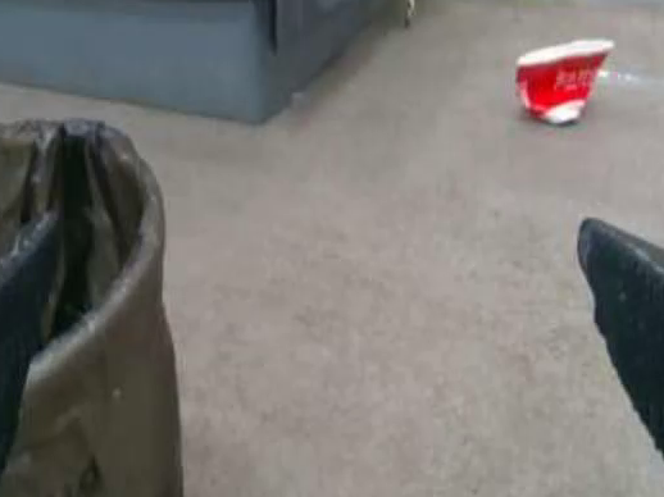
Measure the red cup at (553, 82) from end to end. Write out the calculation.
Real span ≈ 11.7 cm
Endpoints: (517, 82), (594, 82)
Span in pixels = 594 - 517 = 77 px
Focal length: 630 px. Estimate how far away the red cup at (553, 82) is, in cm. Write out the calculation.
Depth = focal length × real span / span in pixels = 630 × 11.7 / 77 = 95.7 cm
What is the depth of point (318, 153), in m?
0.954
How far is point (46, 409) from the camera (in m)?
0.263
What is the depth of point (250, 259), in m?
0.777
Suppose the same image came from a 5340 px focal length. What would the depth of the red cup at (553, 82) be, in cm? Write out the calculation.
Depth = focal length × real span / span in pixels = 5340 × 11.7 / 77 = 811.4 cm
